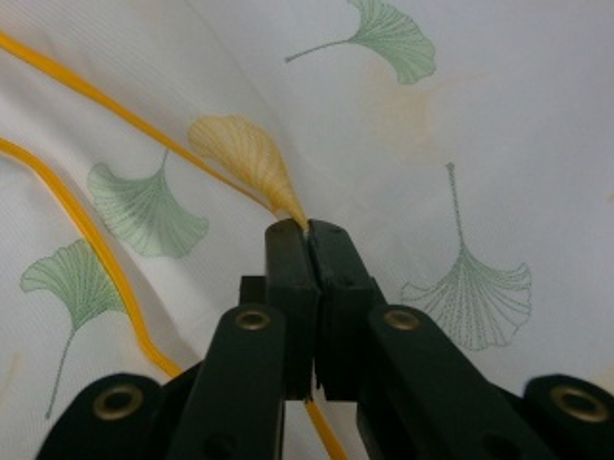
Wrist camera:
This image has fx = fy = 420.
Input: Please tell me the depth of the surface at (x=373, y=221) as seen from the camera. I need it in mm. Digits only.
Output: 165
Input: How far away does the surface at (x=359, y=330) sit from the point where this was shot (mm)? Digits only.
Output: 80
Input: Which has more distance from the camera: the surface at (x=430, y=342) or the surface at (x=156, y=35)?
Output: surface at (x=156, y=35)
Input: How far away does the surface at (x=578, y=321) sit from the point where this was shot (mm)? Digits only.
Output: 161
